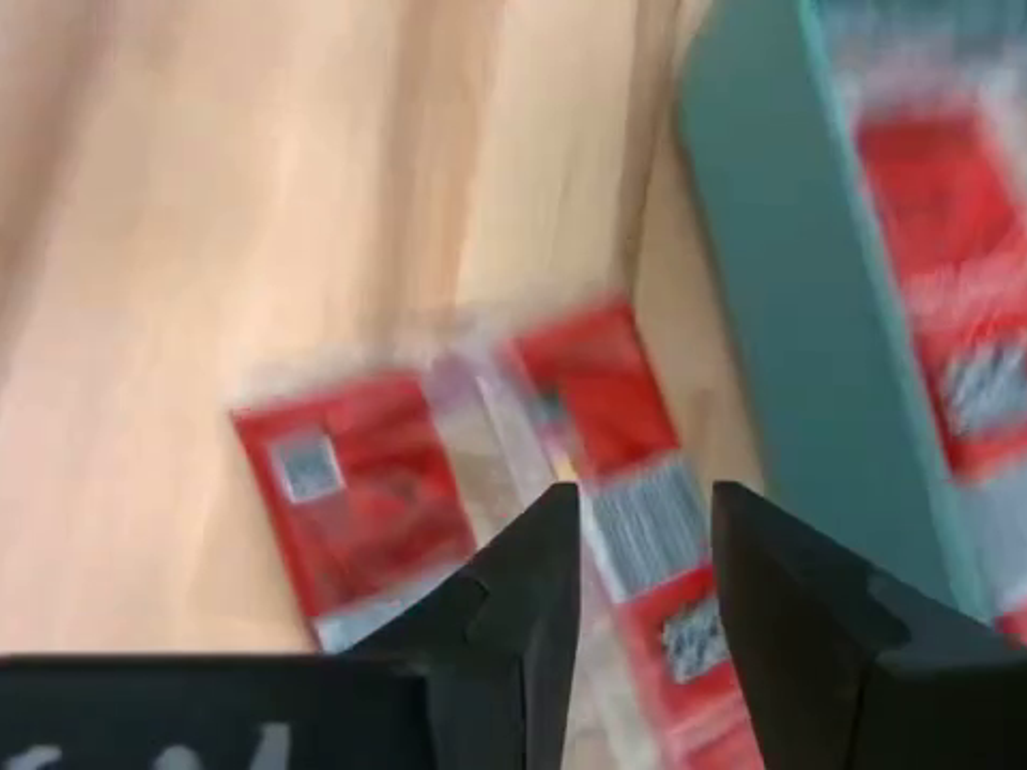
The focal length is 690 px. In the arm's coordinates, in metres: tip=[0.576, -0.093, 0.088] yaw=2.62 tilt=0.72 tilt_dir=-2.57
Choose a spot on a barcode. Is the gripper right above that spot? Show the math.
Barcode: pixel (300, 452)
Spot straight below the gripper: (512, 535)
Gap right in the image: about -0.054 m
Gap up in the image: about 0.019 m
Image right, in the arm's axes = (cos(yaw), sin(yaw)) = (cos(2.62), sin(2.62)) = (-0.867, 0.498)
Image up, in the arm's axes = (-sin(yaw), cos(yaw)) = (-0.498, -0.867)
Move = gap right * image right + gap up * image up = -0.054 * (-0.867, 0.498) + 0.019 * (-0.498, -0.867) = (0.037, -0.043) m
New position = tip + move = (0.576, -0.093) + (0.037, -0.043) = (0.613, -0.136) m
Distance to move = sqrt(0.037^2 + (-0.043)^2) = 0.057 m
Lined up (within 0.02 m)? 0.057 >= 0.02, so no
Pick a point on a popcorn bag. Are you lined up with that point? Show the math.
Popcorn bag: pixel (405, 456)
Spot straight below the gripper: (512, 535)
Gap right in the image: about -0.030 m
Gap up in the image: about 0.020 m
Image right, in the arm's axes = (cos(yaw), sin(yaw)) = (cos(2.62), sin(2.62)) = (-0.867, 0.498)
Image up, in the arm's axes = (-sin(yaw), cos(yaw)) = (-0.498, -0.867)
Move = gap right * image right + gap up * image up = -0.030 * (-0.867, 0.498) + 0.020 * (-0.498, -0.867) = (0.016, -0.032) m
New position = tip + move = (0.576, -0.093) + (0.016, -0.032) = (0.592, -0.125) m
Distance to move = sqrt(0.016^2 + (-0.032)^2) = 0.036 m
Lined up (within 0.02 m)? 0.036 >= 0.02, so no
